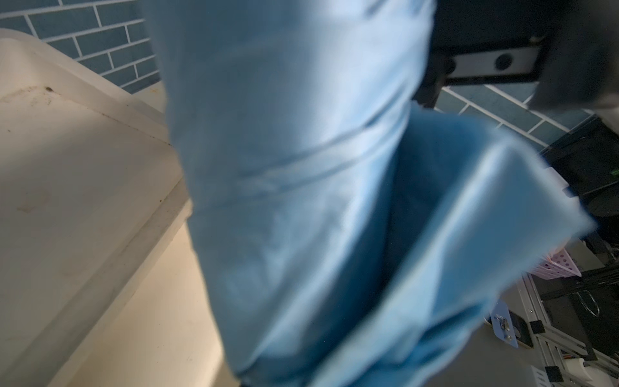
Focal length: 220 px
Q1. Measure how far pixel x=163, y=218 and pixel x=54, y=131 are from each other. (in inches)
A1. Just about 4.8 inches.

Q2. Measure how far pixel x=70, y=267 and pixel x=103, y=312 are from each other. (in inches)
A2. Just about 1.4 inches.

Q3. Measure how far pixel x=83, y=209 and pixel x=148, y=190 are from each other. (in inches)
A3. Just about 1.6 inches.

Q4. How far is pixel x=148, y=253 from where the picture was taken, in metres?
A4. Depth: 0.156 metres.

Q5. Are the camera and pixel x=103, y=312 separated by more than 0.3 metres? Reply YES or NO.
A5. NO

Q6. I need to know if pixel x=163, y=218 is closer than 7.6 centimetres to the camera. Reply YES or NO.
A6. NO

